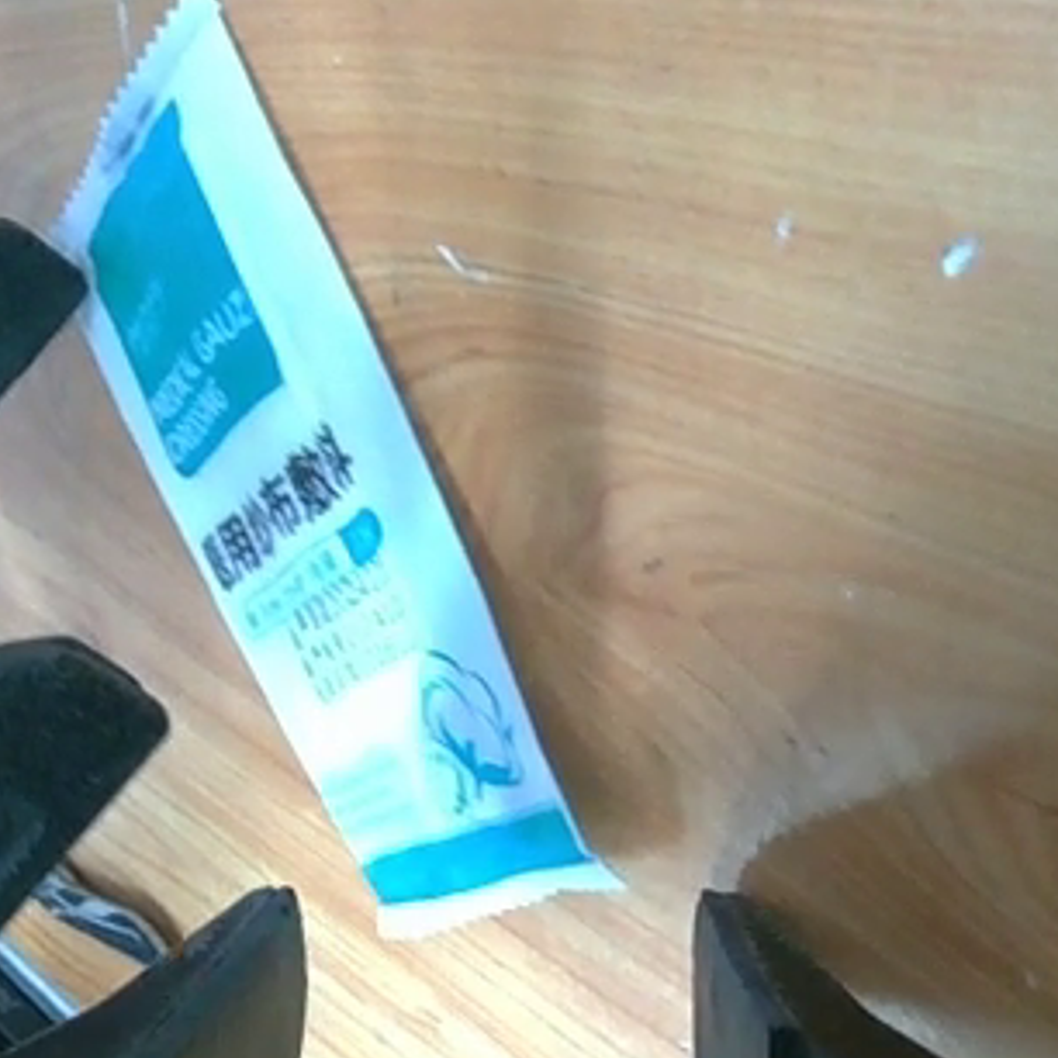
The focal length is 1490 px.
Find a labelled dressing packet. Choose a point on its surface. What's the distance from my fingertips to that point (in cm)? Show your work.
Where the fingertips would meet: at (497, 931), depth ≈ 14.9 cm
Labelled dressing packet: at (240, 361), depth ≈ 16.9 cm
Forward = object depth - fingertip depth = 16.9 - 14.9 = 2.0 cm
Right of the fingertips ≈ -3.0 cm
Down from the fingertips ≈ -6.2 cm
Total distance = √(forward² + right² + down²) = √(2.0² + (-3.0)² + (-6.2)²) = 7.2 cm
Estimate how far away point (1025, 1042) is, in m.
0.128
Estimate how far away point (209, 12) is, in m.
0.149
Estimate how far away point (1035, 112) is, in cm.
9.3
